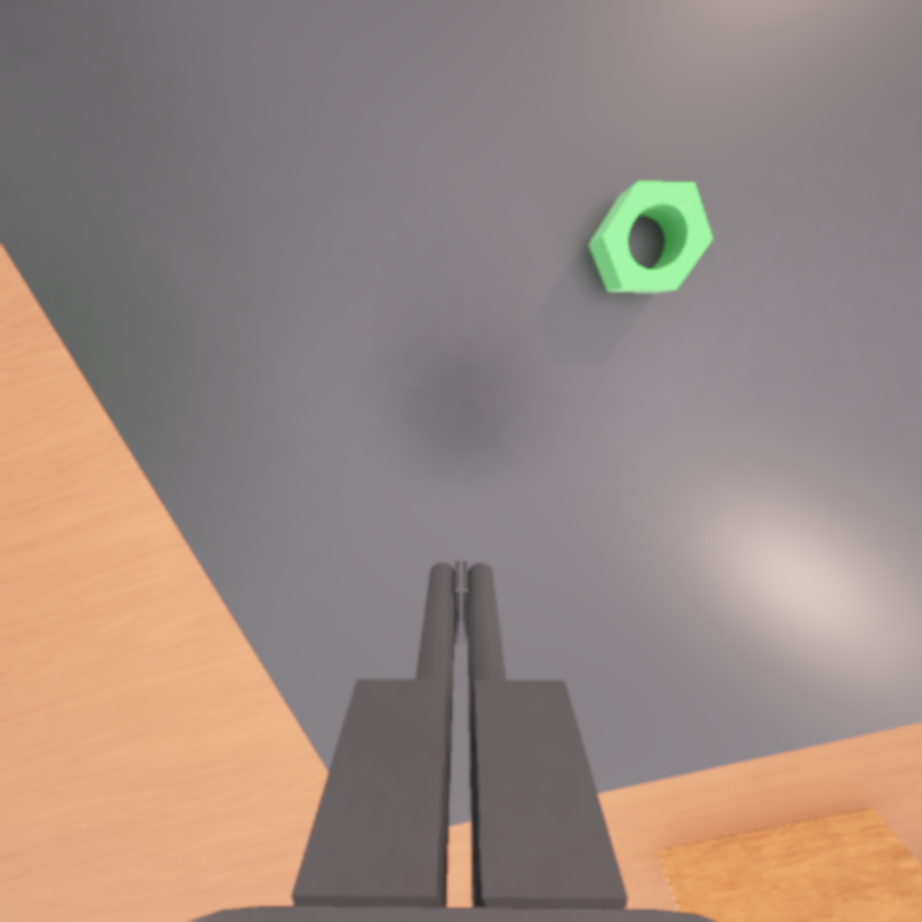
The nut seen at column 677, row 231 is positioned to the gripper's right.
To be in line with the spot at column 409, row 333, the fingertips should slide 2.5 cm to the left.
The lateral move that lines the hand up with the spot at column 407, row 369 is 2.7 cm to the left.
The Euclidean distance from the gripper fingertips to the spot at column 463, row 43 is 21.1 cm.
